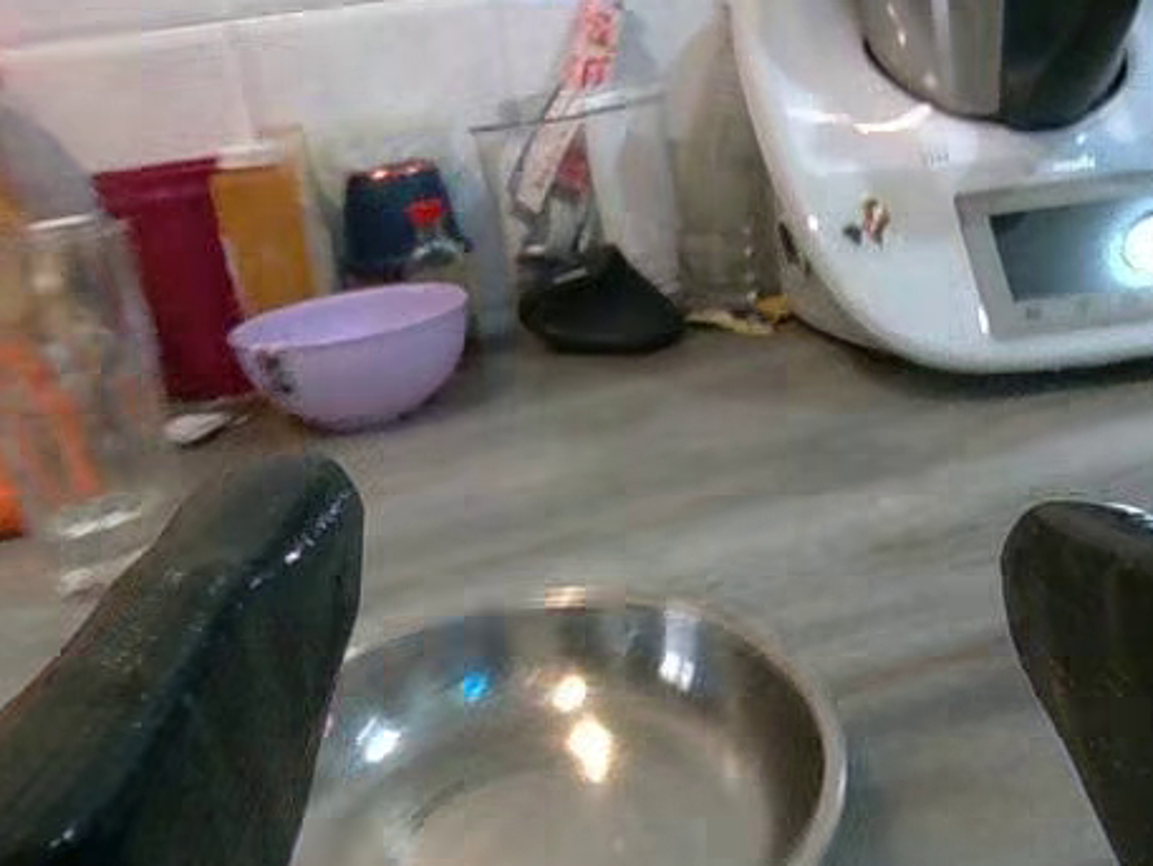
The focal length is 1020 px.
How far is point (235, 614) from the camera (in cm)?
7.0
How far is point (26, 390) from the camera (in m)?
0.402
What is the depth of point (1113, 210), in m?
0.530
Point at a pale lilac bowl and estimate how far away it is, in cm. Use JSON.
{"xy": [354, 359], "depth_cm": 56.5}
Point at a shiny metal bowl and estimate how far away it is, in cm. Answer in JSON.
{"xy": [579, 796], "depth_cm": 26.5}
